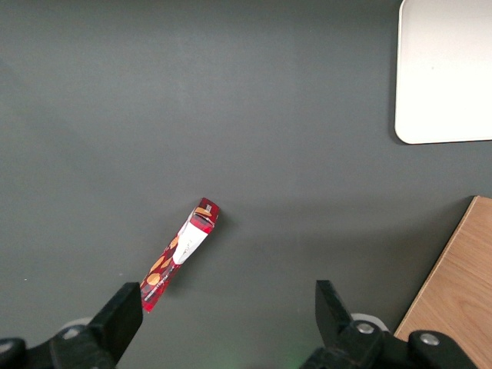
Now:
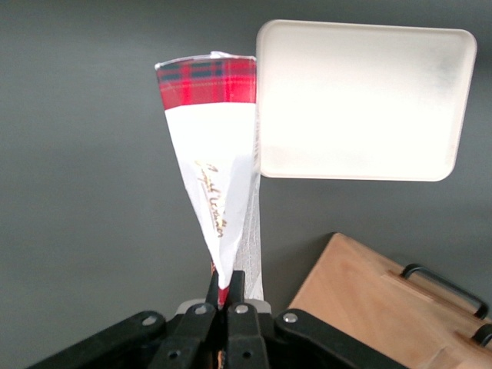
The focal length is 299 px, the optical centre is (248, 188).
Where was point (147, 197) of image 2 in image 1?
[286, 174]
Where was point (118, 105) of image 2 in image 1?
[260, 87]
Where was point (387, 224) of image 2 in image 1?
out of view
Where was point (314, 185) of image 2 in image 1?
[452, 149]
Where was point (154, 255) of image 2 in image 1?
[292, 231]
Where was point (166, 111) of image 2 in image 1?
moved
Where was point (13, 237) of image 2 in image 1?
[161, 223]
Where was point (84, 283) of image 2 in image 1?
[225, 263]
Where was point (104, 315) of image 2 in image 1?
[244, 295]
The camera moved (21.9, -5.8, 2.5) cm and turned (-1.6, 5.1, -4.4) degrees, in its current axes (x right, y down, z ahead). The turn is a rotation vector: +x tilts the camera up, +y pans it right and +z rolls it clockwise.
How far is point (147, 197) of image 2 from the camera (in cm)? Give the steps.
Same point in image 1: (286, 174)
Lens distortion: small
With the camera's turn undone = (286, 174) rotated by (1.6, -5.1, 4.4) degrees = (261, 168)
Parallax in x = 261 - 147 = 114 px
Pixels from centre = 261 - 248 = 13 px
Depth = (focal length · move right - pixels from centre · move ahead) / parallax = (299 · 21.9 - 13 · 2.5) / 114 = (6548.1 - 32.5) / 114 = 6515.6 / 114 = 57.2 cm
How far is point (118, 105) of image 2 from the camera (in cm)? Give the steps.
Same point in image 1: (260, 87)
Lens distortion: small
With the camera's turn undone = (260, 87) rotated by (1.6, -5.1, 4.4) degrees = (241, 78)
Parallax in x = 241 - 118 = 123 px
Pixels from centre = 241 - 248 = -7 px
Depth = (focal length · move right - pixels from centre · move ahead) / parallax = (299 · 21.9 - (-7) · 2.5) / 123 = (6548.1 - (-17.5)) / 123 = 6565.6 / 123 = 53.4 cm
